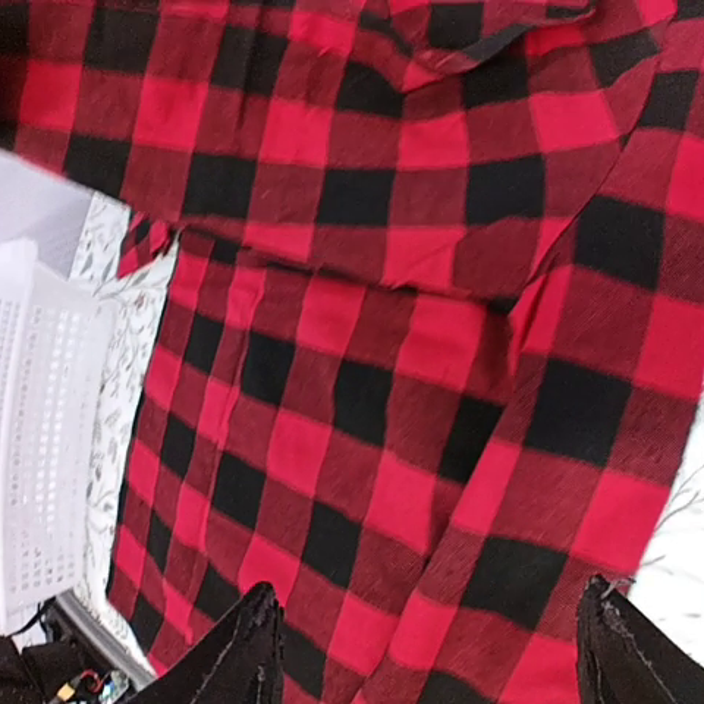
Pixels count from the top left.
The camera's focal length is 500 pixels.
Measured along the approach axis, the fingertips are short of the basket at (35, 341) by 0.226m.
Depth-wise, along the approach, the check cloth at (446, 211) lies in front of the fingers by 0.184m.
In its own frame, the gripper should go toward the check cloth by 0.011m to the right and 0.046m up.
The sideways correction needed to align the end effector with the basket is 0.306m to the left.
